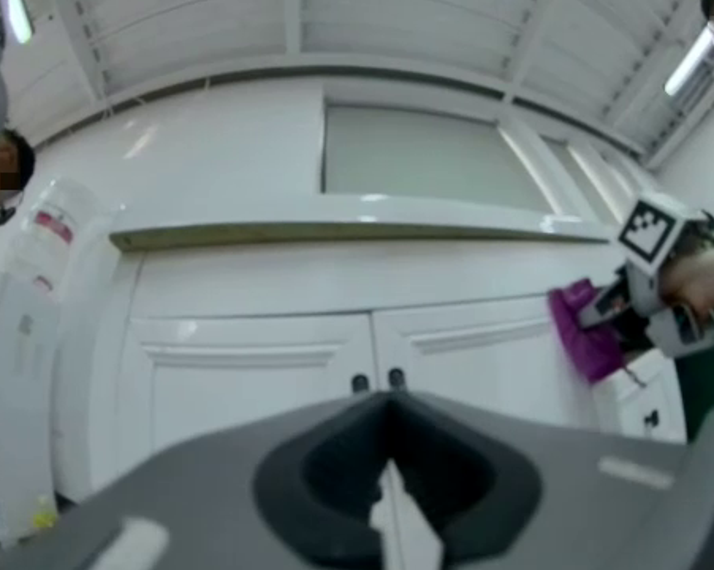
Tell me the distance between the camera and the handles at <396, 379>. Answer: The camera is 23cm from the handles at <396, 379>.
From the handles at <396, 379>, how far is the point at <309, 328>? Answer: I'd say 10cm.
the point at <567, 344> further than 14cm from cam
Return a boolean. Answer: true
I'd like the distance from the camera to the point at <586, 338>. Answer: About 22cm from the camera.
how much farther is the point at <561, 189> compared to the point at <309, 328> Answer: Approximately 97cm.
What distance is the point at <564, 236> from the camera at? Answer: The point at <564, 236> sits about 32cm away.
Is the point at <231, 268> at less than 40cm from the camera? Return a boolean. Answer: true
